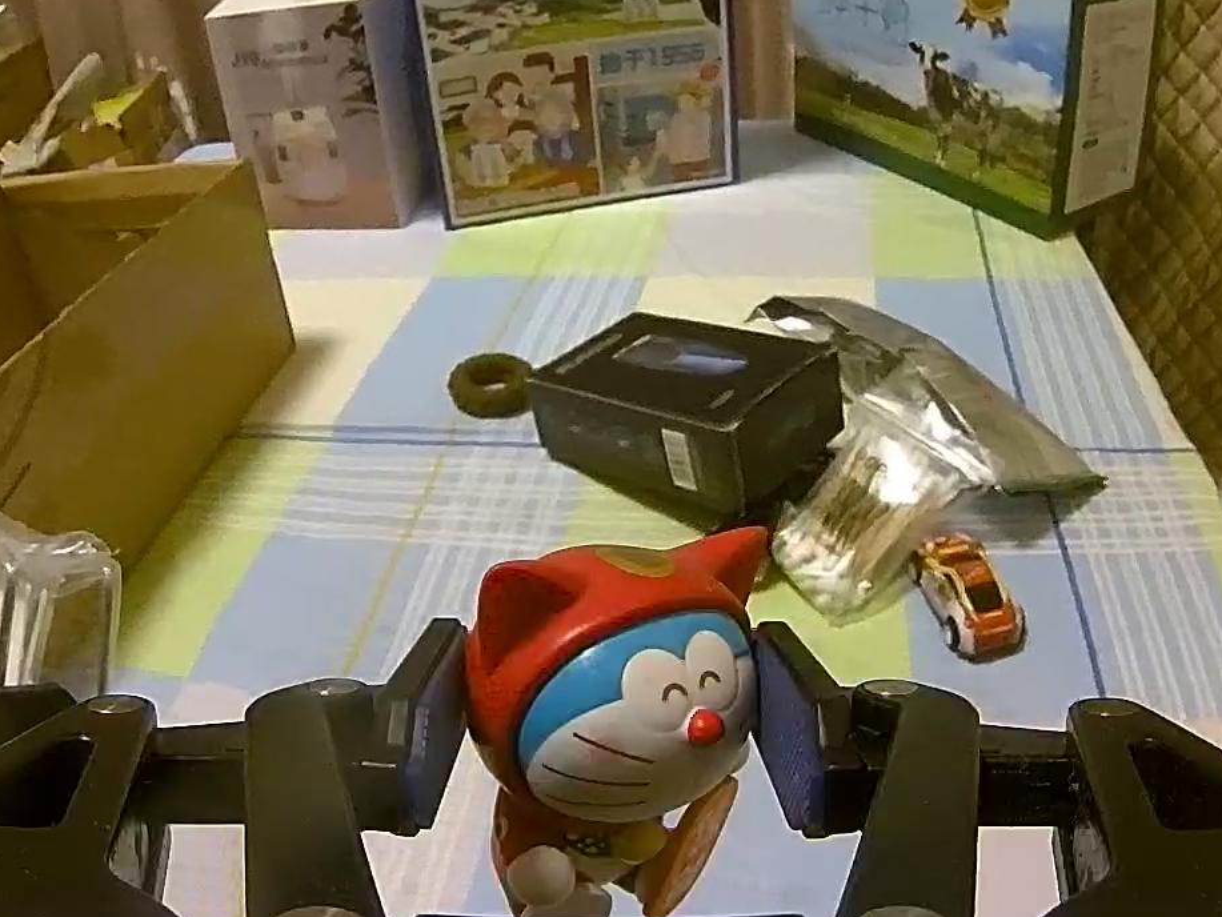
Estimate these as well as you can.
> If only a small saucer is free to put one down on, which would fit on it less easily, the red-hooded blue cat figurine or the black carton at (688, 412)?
the black carton
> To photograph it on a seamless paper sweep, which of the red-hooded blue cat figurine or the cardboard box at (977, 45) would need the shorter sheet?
the red-hooded blue cat figurine
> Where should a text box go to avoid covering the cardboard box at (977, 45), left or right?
left
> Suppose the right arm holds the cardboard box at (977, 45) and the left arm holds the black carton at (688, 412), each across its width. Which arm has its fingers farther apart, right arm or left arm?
right arm
